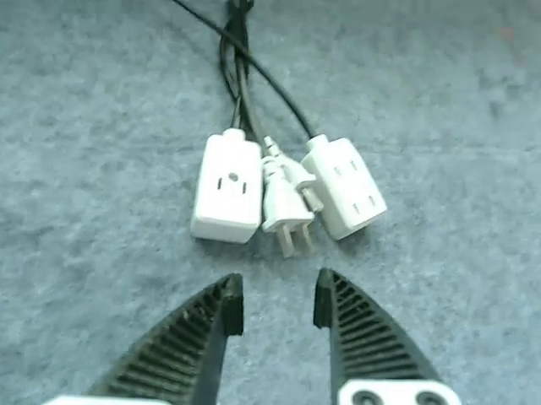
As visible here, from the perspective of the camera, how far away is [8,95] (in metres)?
0.18

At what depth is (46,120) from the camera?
0.592 feet

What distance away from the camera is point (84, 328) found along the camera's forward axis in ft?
0.50

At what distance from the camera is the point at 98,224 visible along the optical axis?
0.17 meters

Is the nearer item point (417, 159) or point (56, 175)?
point (56, 175)

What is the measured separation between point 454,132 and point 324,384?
0.20m

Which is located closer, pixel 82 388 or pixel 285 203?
pixel 82 388

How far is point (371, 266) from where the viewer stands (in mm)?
212

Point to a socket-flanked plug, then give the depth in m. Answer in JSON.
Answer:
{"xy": [283, 203], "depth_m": 0.182}

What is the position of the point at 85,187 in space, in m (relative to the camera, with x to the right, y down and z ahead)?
(-0.088, -0.007, 0.174)

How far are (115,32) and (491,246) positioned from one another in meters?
0.27

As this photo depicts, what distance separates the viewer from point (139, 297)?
6.46 inches

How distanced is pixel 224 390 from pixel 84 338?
0.06 meters

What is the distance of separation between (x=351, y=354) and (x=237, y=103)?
160 mm

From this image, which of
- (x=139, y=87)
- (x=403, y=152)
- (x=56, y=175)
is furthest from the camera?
(x=403, y=152)

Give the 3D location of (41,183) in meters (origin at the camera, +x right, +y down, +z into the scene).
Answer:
(-0.104, -0.008, 0.168)

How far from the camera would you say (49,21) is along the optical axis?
0.20 meters

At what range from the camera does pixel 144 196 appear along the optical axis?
18.2 centimetres
